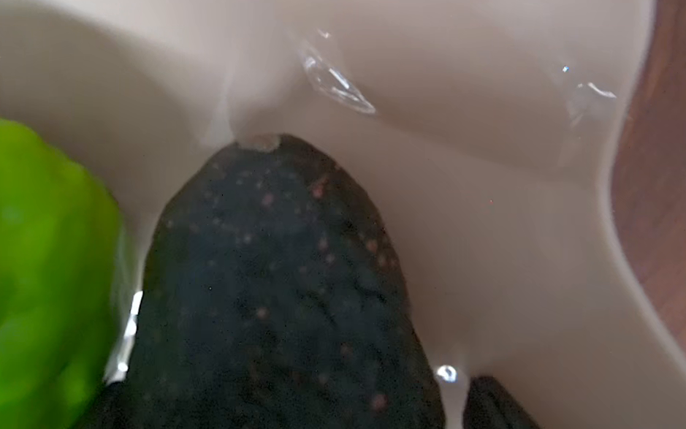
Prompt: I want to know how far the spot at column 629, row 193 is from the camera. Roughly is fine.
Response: 132 millimeters or so.

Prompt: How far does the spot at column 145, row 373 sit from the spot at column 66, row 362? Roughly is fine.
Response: My estimate is 19 millimeters.

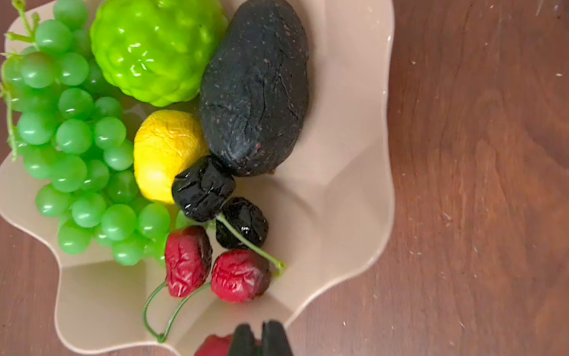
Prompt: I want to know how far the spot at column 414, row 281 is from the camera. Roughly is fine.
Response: 238 millimeters or so.

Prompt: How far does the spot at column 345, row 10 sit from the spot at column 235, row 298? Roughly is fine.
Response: My estimate is 143 millimeters.

